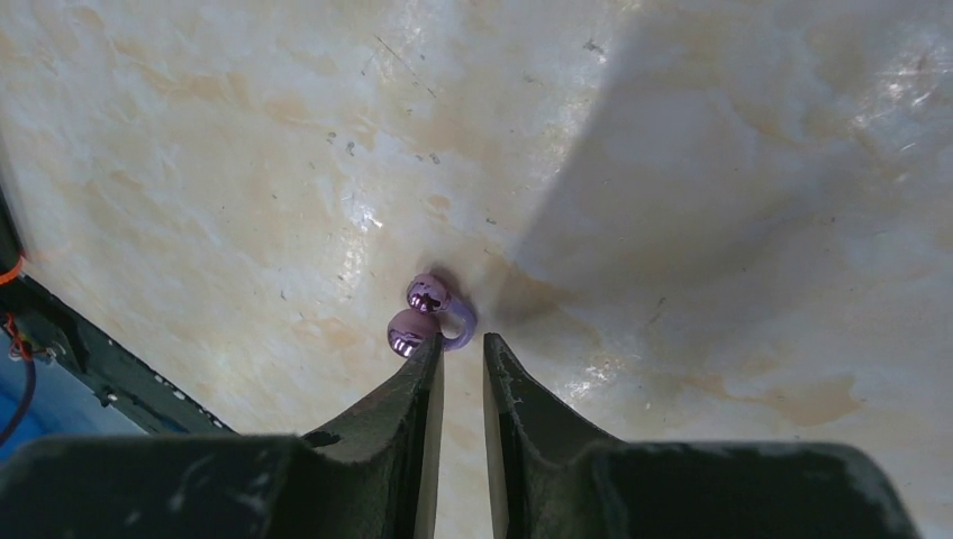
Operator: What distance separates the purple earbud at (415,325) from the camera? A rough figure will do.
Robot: 15 centimetres
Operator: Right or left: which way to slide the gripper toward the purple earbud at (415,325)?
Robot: Left
